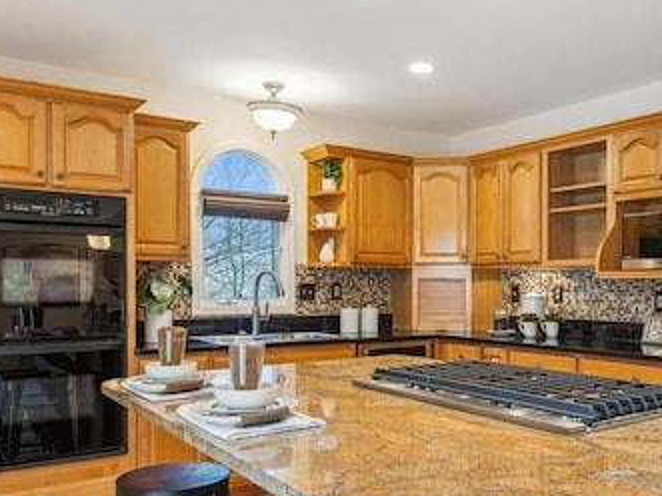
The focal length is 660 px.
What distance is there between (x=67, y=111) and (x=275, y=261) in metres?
1.79

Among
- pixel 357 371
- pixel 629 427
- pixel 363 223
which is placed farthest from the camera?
pixel 363 223

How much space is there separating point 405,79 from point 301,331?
1975 millimetres

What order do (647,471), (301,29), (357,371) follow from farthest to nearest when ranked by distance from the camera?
1. (301,29)
2. (357,371)
3. (647,471)

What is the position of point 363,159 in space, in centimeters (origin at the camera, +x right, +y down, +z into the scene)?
(26, -65, 505)

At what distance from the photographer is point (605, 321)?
4.44 meters

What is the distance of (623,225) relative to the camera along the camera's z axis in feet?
13.3

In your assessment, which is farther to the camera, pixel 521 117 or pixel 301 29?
pixel 521 117

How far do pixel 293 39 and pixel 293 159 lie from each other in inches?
60.5

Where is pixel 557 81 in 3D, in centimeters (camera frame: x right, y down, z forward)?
(146, -107, 419)

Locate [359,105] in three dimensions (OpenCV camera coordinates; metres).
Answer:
(0.23, -1.03, 4.96)

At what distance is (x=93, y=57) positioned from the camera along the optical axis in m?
4.16

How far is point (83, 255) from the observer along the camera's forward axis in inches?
149

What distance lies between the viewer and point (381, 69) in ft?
13.5

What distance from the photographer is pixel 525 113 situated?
16.5 feet

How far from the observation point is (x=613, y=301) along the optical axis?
14.4ft

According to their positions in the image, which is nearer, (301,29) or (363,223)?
(301,29)

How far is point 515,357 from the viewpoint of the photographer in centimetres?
413

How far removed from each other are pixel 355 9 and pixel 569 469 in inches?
103

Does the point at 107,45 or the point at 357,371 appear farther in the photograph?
the point at 107,45

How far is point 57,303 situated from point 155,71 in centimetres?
156

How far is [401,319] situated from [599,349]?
2020 millimetres

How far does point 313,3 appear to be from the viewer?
10.6ft
